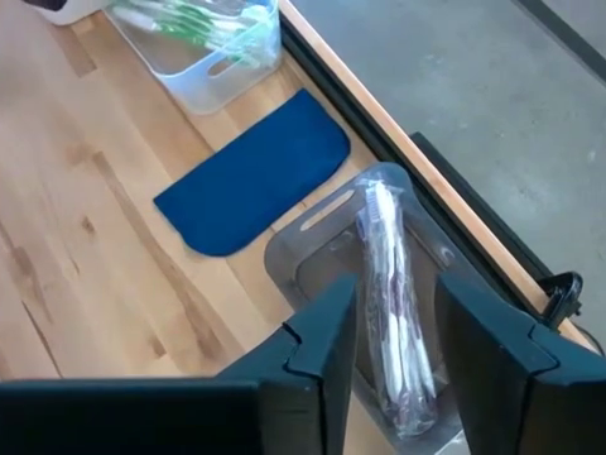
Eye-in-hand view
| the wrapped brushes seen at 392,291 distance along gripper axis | 201 mm. |
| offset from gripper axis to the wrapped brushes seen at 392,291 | Right 11 mm, down 114 mm. |
